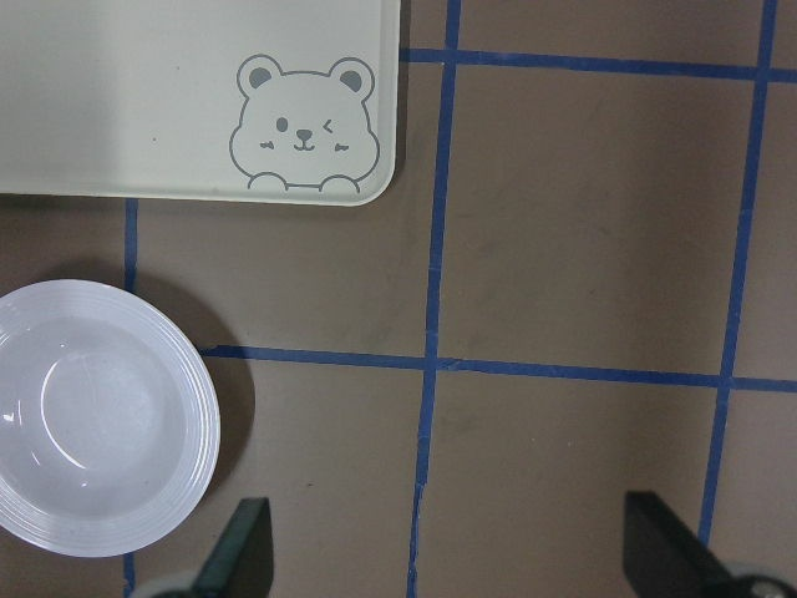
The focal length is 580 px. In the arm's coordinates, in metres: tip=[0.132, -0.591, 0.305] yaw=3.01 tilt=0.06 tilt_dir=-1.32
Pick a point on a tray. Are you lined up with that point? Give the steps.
Tray: at (237, 100)
Going straight down, the gripper lands at: (426, 349)
Error right in the picture ≈ -0.140 m
Error up in the picture ≈ 0.197 m
Picture right, in the arm's axes = (cos(yaw), sin(yaw)) = (cos(3.01), sin(3.01)) = (-0.991, 0.131)
Picture up, in the arm's axes = (-sin(yaw), cos(yaw)) = (-0.131, -0.991)
Move = error right * picture right + error up * picture up = -0.140 * (-0.991, 0.131) + 0.197 * (-0.131, -0.991) = (0.113, -0.214) m
Target = tip + move = (0.132, -0.591) + (0.113, -0.214) = (0.245, -0.805) m
Distance to move = sqrt(0.113^2 + (-0.214)^2) = 0.242 m
Lined up (within 0.02 m)? 0.242 >= 0.02, so no
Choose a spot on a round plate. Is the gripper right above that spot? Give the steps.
Round plate: at (108, 408)
Going straight down, the gripper lands at: (426, 349)
Error right in the picture ≈ -0.259 m
Error up in the picture ≈ -0.041 m
Picture right, in the arm's axes = (cos(yaw), sin(yaw)) = (cos(3.01), sin(3.01)) = (-0.991, 0.131)
Picture up, in the arm's axes = (-sin(yaw), cos(yaw)) = (-0.131, -0.991)
Move = error right * picture right + error up * picture up = -0.259 * (-0.991, 0.131) + (-0.041) * (-0.131, -0.991) = (0.262, 0.007) m
Target = tip + move = (0.132, -0.591) + (0.262, 0.007) = (0.394, -0.584) m
Distance to move = sqrt(0.262^2 + 0.007^2) = 0.262 m
Lined up (within 0.02 m)? 0.262 >= 0.02, so no
